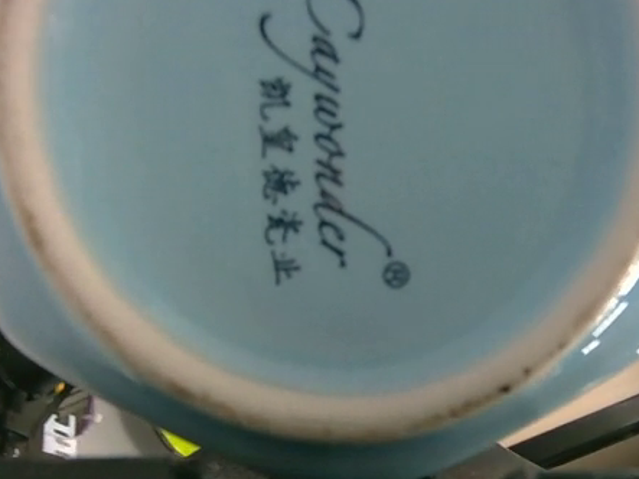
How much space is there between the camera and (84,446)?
548mm

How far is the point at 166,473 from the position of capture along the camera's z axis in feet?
0.11

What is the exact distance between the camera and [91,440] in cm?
56.2

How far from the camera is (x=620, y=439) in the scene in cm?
367.3

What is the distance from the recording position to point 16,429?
0.47 metres

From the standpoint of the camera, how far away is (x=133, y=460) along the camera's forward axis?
35mm

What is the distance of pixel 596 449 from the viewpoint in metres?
3.67
